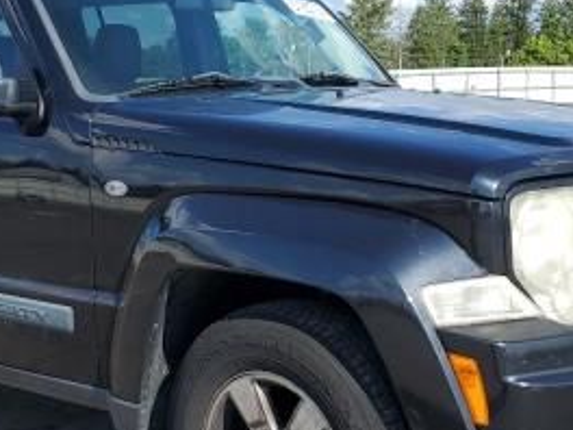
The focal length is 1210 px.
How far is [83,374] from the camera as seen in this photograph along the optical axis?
12.9 feet

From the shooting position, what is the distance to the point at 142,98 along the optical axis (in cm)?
390

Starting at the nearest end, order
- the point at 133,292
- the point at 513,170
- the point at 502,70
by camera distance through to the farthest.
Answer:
1. the point at 513,170
2. the point at 133,292
3. the point at 502,70

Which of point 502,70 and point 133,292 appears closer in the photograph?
point 133,292

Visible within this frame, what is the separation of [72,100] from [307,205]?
3.42 ft

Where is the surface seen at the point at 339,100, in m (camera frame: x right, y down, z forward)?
(0.17, -0.37, 3.96)

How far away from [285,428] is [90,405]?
3.02 ft

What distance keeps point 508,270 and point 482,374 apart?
0.91 feet

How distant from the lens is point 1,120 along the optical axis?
13.4 feet

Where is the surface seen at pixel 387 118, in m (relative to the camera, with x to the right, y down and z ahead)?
(0.29, -0.28, 3.54)

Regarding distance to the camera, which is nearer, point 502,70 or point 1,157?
point 1,157

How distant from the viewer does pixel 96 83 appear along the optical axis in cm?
398

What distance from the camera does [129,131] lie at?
3.70 metres

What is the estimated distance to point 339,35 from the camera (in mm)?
5186

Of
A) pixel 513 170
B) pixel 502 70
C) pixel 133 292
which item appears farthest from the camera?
pixel 502 70

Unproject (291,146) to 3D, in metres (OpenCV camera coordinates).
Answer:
(0.01, -0.18, 3.30)

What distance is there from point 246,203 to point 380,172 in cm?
43

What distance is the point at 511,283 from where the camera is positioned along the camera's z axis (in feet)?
9.86

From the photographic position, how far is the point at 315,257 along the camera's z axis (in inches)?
124

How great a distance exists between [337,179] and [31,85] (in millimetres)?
1285

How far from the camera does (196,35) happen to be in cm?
443

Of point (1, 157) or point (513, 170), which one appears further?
point (1, 157)

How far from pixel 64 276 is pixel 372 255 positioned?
4.22 feet
